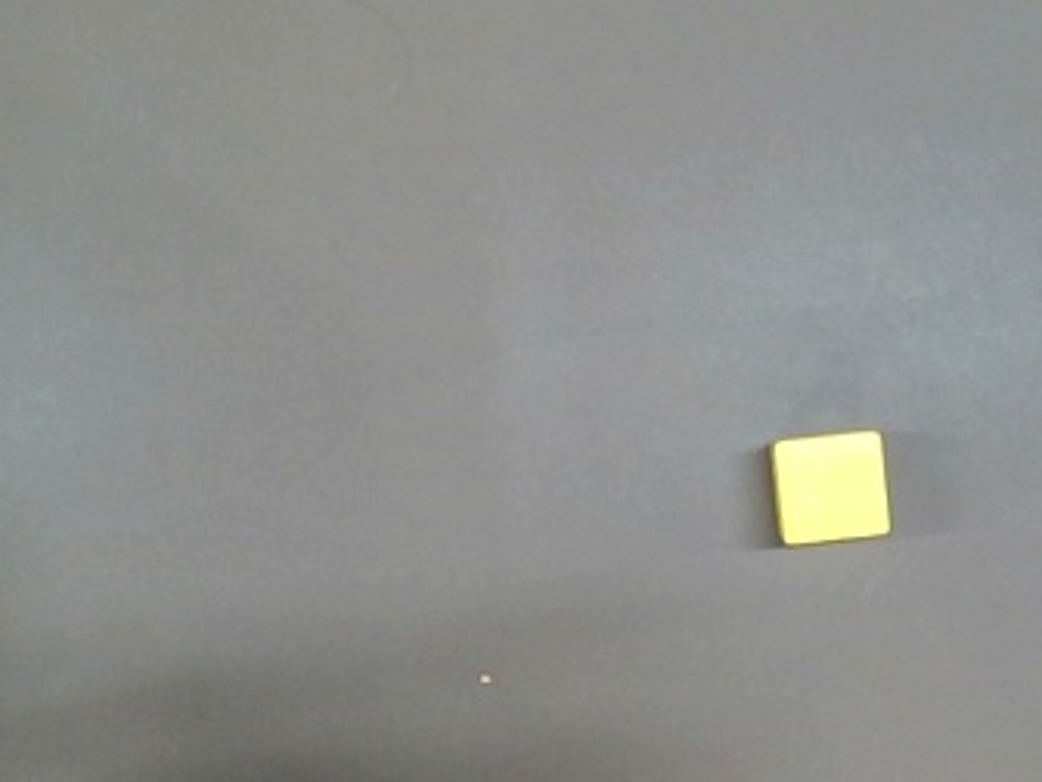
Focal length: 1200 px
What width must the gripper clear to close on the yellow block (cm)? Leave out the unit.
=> 5.3
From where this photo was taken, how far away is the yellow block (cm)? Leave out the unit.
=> 57.3
